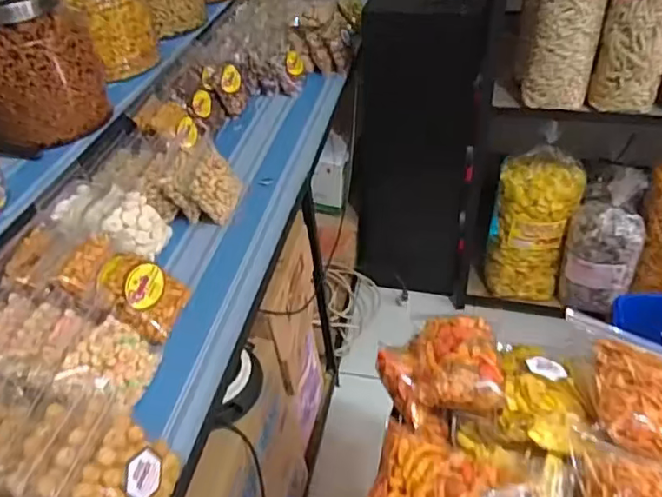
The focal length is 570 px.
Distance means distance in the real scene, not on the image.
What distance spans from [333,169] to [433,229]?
398mm

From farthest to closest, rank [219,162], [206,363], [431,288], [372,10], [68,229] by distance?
1. [431,288]
2. [372,10]
3. [219,162]
4. [68,229]
5. [206,363]

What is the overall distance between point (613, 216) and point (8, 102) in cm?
154.9

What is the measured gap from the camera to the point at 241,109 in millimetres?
1585

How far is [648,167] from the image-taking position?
1704 mm

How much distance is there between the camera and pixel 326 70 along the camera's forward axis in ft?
5.566

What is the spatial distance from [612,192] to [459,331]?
1.038m

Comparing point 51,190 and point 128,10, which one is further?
point 128,10

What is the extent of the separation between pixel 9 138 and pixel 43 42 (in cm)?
20.5

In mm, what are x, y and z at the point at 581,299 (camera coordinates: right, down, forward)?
(840, 170, 1913)

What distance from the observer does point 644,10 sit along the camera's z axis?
1.263 metres

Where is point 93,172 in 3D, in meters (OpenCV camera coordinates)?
(-0.486, -0.155, 1.166)

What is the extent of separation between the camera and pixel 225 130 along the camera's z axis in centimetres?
150.0

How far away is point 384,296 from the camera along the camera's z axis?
2.006 metres

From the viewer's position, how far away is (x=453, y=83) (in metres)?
1.683

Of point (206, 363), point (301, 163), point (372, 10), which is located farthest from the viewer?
point (372, 10)

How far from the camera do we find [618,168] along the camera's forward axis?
1.643 meters

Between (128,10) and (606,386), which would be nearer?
(606,386)

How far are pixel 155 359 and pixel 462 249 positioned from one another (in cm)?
126.5

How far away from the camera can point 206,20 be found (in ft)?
5.789

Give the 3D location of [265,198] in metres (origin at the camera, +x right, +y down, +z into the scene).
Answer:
(-0.142, -0.108, 1.237)

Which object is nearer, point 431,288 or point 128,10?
point 128,10

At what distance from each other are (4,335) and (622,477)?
0.864m
